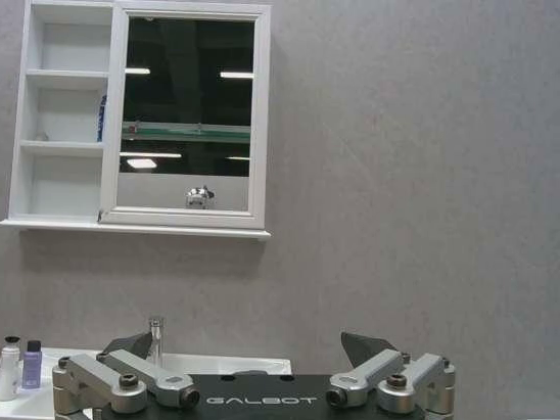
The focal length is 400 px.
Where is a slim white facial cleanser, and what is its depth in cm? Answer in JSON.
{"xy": [7, 368], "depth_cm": 92.0}
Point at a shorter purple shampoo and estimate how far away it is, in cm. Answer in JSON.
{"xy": [33, 363], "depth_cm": 102.2}
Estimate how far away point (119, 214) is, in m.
1.124
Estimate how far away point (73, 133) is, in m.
1.236
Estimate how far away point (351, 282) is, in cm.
119.7
